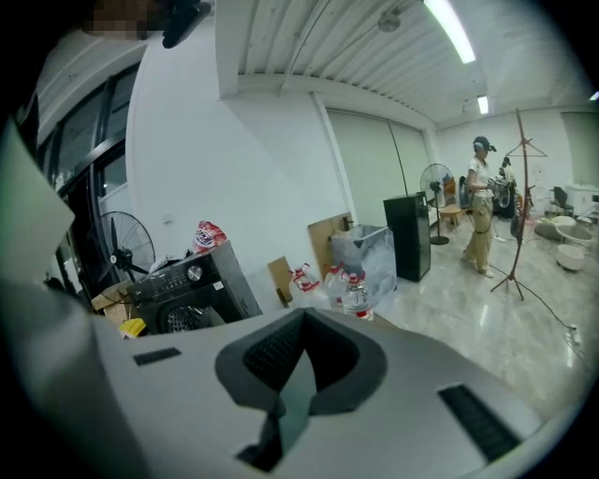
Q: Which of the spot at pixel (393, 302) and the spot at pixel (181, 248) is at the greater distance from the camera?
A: the spot at pixel (393, 302)
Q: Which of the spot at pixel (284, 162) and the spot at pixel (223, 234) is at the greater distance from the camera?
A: the spot at pixel (284, 162)
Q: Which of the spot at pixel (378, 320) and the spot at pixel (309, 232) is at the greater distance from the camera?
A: the spot at pixel (309, 232)
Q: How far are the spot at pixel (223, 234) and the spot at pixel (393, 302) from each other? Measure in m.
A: 1.76 m
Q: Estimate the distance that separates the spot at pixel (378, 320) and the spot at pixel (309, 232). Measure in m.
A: 1.15 m
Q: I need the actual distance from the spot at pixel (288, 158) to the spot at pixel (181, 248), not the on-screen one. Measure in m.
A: 1.46 m
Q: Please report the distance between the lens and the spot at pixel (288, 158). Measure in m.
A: 1.44 m
